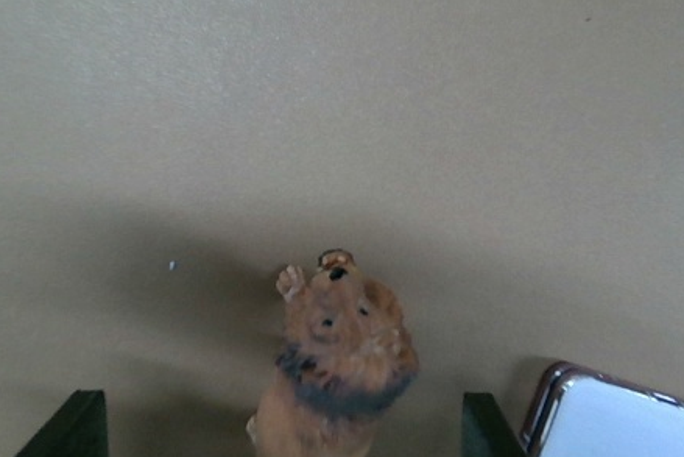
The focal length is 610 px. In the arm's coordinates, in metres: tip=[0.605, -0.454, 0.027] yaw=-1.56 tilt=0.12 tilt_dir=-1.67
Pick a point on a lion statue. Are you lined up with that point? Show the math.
Lion statue: at (334, 398)
Where the gripper would land: (286, 406)
Error right in the picture ≈ 0.009 m
Error up in the picture ≈ 0.017 m
Picture right, in the arm's axes = (cos(yaw), sin(yaw)) = (cos(-1.56), sin(-1.56)) = (0.011, -1.000)
Picture up, in the arm's axes = (-sin(yaw), cos(yaw)) = (1.000, 0.011)
Move = error right × picture right + error up × picture up = 0.009 × (0.011, -1.000) + 0.017 × (1.000, 0.011) = (0.017, -0.009) m
Target = tip + move = (0.605, -0.454) + (0.017, -0.009) = (0.622, -0.463) m
Length of the move = √(0.017² + (-0.009)²) = 0.019 m
Lined up (within 0.02 m)? 0.019 < 0.02, so yes
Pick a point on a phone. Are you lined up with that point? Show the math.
Phone: at (644, 456)
Where the gripper would land: (286, 406)
Error right in the picture ≈ 0.125 m
Error up in the picture ≈ -0.040 m
Picture right, in the arm's axes = (cos(yaw), sin(yaw)) = (cos(-1.56), sin(-1.56)) = (0.011, -1.000)
Picture up, in the arm's axes = (-sin(yaw), cos(yaw)) = (1.000, 0.011)
Move = error right × picture right + error up × picture up = 0.125 × (0.011, -1.000) + (-0.040) × (1.000, 0.011) = (-0.039, -0.125) m
Target = tip + move = (0.605, -0.454) + (-0.039, -0.125) = (0.566, -0.579) m
Length of the move = √((-0.039)² + (-0.125)²) = 0.131 m
Lined up (within 0.02 m)? 0.131 ≥ 0.02, so no
